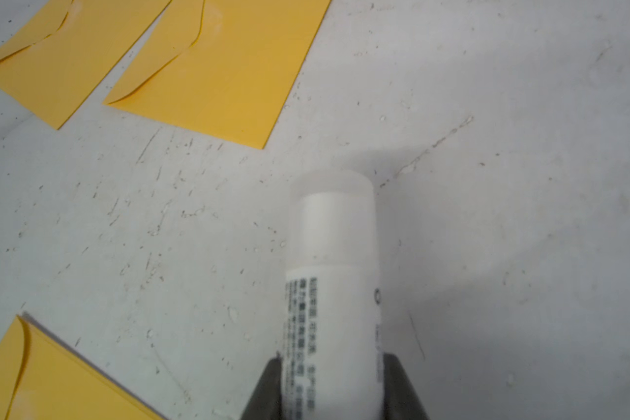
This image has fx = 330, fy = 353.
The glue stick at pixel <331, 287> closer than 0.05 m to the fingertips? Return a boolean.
true
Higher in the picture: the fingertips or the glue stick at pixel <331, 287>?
the glue stick at pixel <331, 287>
